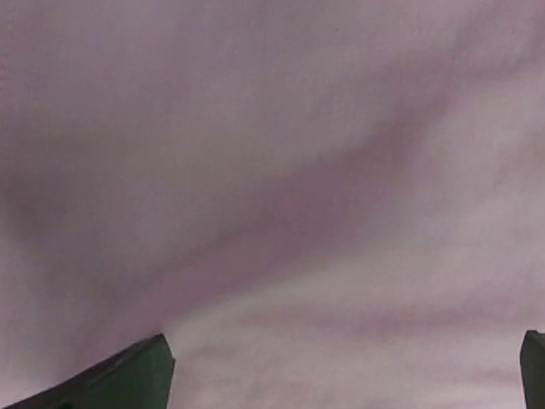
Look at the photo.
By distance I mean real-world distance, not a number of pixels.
* **d(pixel column 350, row 109, pixel column 292, row 313):** 5.7 centimetres
* **camera range to pixel column 32, row 186:** 14.8 centimetres
* **depth at pixel column 452, row 110:** 16.3 centimetres
* **camera depth of pixel column 301, row 84:** 15.3 centimetres
* **depth to pixel column 205, row 81:** 14.9 centimetres
* **depth reading for pixel column 292, row 313:** 16.9 centimetres
* **pixel column 148, row 128 camera range:** 15.0 centimetres
* **viewer distance to pixel column 350, row 109:** 15.7 centimetres
